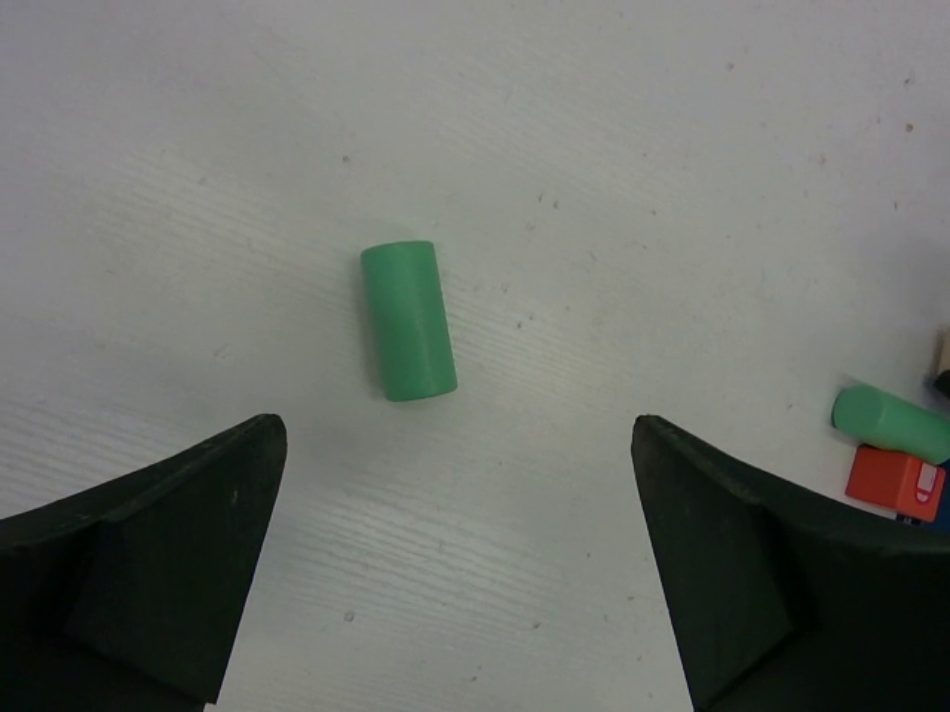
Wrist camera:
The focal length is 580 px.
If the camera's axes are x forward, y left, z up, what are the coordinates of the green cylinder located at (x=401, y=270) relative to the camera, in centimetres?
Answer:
(21.8, 3.1, 3.4)
